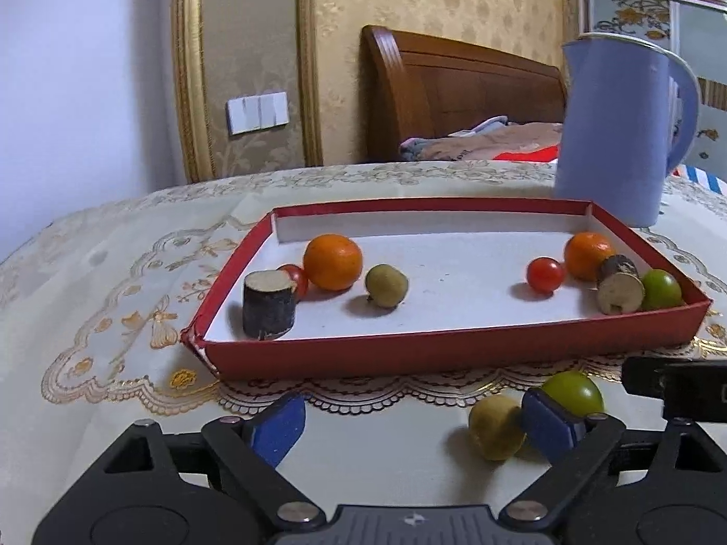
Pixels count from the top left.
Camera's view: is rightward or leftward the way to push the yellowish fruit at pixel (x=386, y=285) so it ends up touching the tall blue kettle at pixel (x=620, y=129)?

rightward

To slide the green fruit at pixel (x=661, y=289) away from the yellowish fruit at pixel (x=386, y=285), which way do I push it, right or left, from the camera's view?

right

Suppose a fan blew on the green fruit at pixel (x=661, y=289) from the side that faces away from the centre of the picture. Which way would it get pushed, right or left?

left

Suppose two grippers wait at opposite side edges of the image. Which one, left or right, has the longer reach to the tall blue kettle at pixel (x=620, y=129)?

left

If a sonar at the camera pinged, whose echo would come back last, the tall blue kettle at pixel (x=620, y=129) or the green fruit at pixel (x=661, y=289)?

the tall blue kettle

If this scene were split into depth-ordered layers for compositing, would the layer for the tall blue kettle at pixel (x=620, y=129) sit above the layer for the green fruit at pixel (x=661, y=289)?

no

